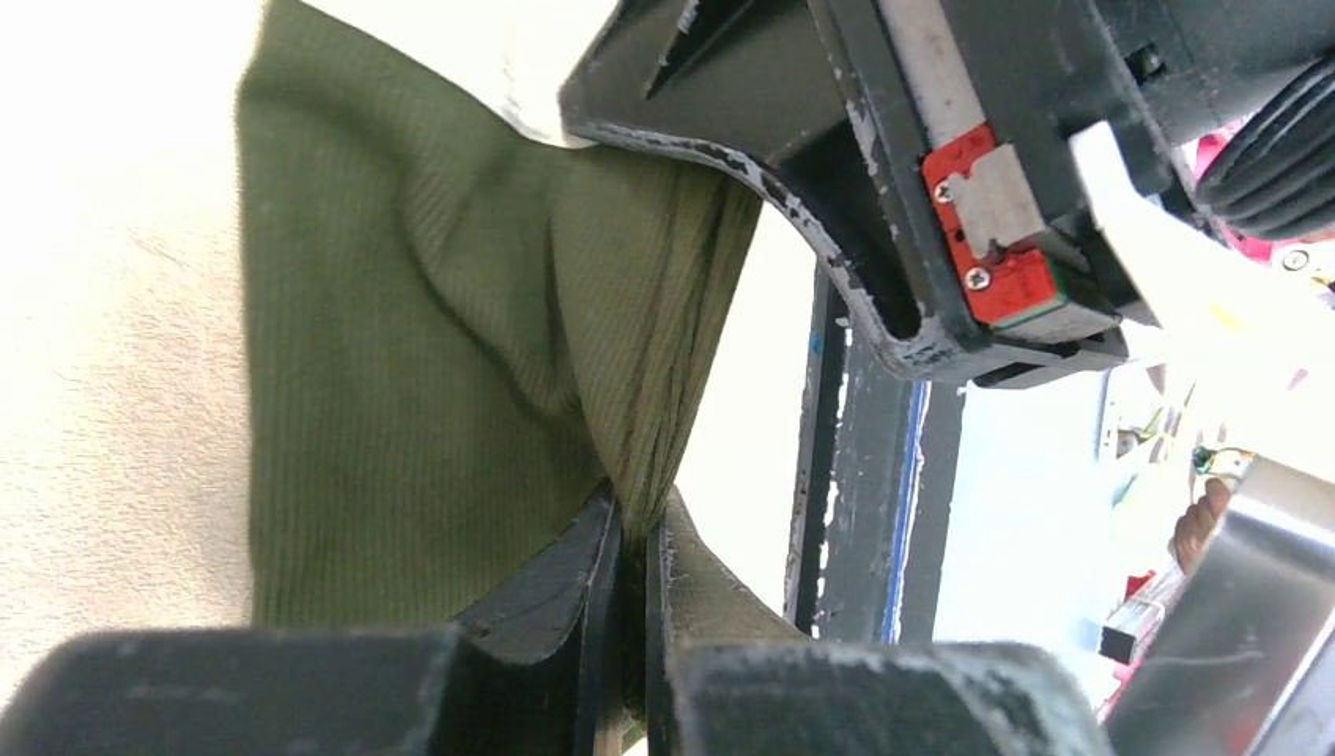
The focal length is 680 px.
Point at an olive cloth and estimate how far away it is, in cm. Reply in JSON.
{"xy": [493, 274], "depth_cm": 14.8}
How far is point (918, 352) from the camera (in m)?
0.077
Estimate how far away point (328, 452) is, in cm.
13.9
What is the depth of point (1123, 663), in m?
0.669
